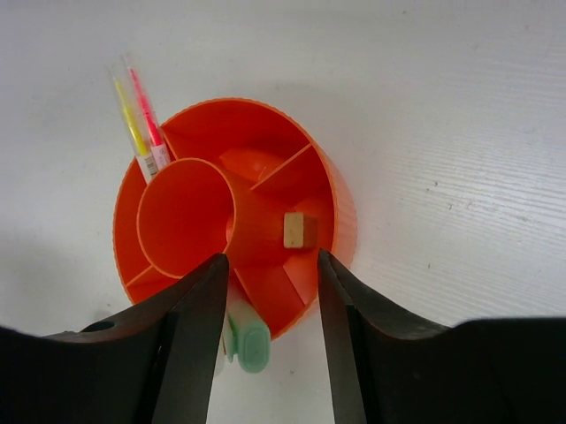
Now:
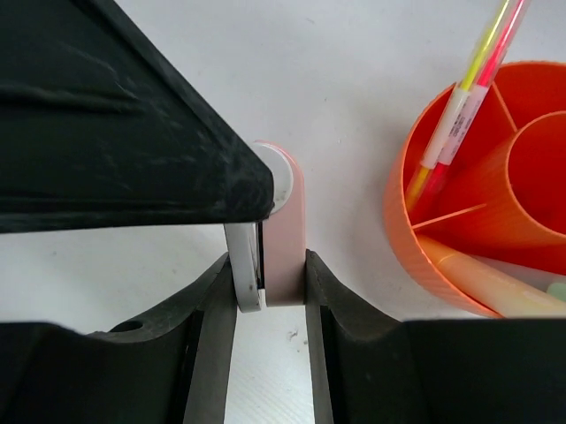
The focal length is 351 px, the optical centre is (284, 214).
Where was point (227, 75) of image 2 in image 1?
[82, 165]
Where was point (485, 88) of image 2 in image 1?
[161, 145]
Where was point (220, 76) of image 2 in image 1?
[78, 168]
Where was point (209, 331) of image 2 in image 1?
on the gripper
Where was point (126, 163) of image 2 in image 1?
out of view
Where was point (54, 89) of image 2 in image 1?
out of view
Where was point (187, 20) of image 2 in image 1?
[51, 129]
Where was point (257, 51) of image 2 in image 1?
[98, 137]
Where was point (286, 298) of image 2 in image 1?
on the gripper
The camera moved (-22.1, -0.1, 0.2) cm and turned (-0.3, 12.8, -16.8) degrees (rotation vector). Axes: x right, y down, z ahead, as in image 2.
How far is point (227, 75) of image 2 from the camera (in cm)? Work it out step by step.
Match in image 1: (82, 165)
Lens distortion: small
With the camera's turn undone = (82, 165) rotated by (0.3, -12.8, 16.8) degrees = (-10, 76)
Parallax in x = -10 − 227 = -237 px
Pixels from centre = -10 − 284 = -294 px
Depth = (focal length × move right − pixels from centre × move ahead) ÷ parallax = (351 × (-22.1) − (-294) × 0.2) ÷ (-237) = (-7757.1 − (-58.8)) ÷ (-237) = -7698.3 ÷ (-237) = 32.5 cm
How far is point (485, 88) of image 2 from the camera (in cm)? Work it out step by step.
Match in image 1: (161, 145)
Lens distortion: small
With the camera's turn undone = (161, 145) rotated by (0.3, -12.8, 16.8) degrees = (94, 87)
Parallax in x = 94 − 485 = -391 px
Pixels from centre = 94 − 284 = -190 px
Depth = (focal length × move right − pixels from centre × move ahead) ÷ parallax = (351 × (-22.1) − (-190) × 0.2) ÷ (-391) = (-7757.1 − (-38)) ÷ (-391) = -7719.1 ÷ (-391) = 19.7 cm
